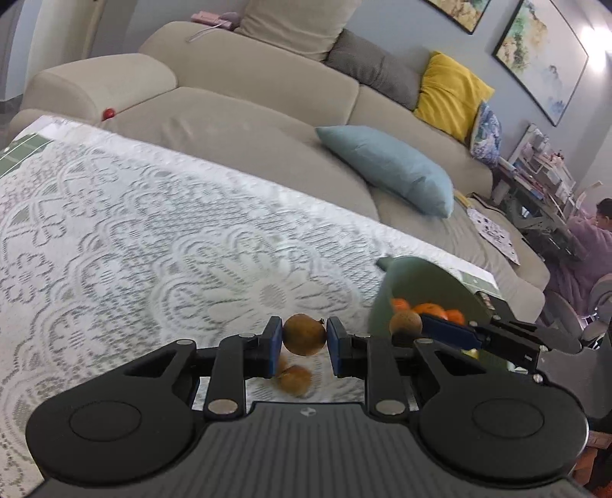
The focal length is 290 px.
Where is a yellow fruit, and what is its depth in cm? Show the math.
Position in the image: (302, 332)
Opposite edges: (304, 314), (304, 356)
Size in the image = 356 - 314 = 42 px
Real size ≈ 2.2 cm
Distance = focal length × real size / size in the image = 290 × 2.2 / 42 = 15.2 cm
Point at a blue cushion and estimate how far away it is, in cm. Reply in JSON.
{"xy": [387, 163], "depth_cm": 73.7}
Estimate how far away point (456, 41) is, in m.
1.047
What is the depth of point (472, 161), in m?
1.319
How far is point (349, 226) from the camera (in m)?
0.520
